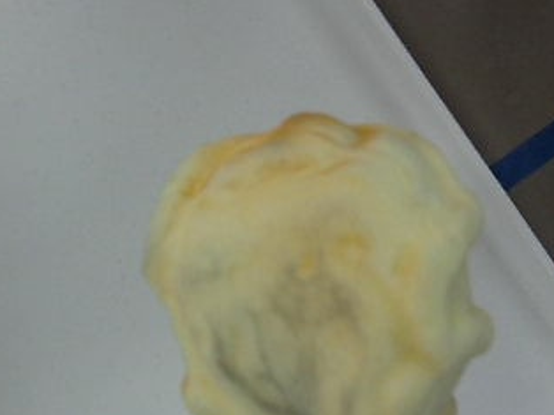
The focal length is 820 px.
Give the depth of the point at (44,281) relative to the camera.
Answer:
25.0 cm
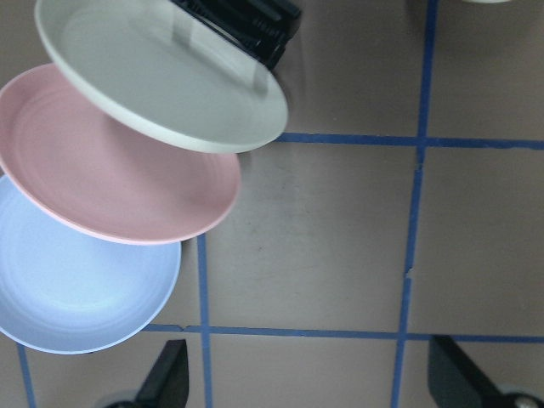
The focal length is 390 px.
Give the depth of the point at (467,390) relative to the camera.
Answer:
11.6 cm
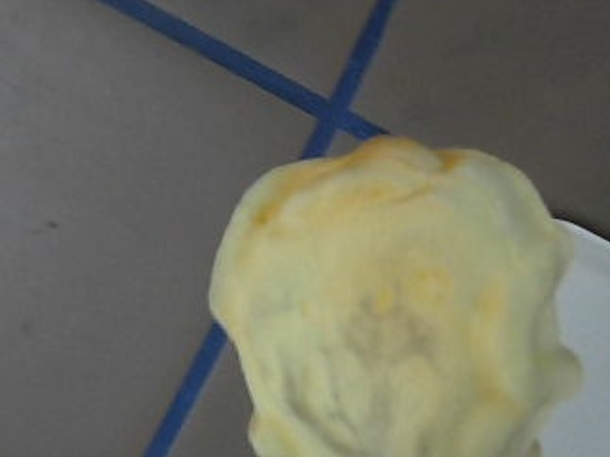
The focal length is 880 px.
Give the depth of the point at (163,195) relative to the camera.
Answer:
42.2 cm
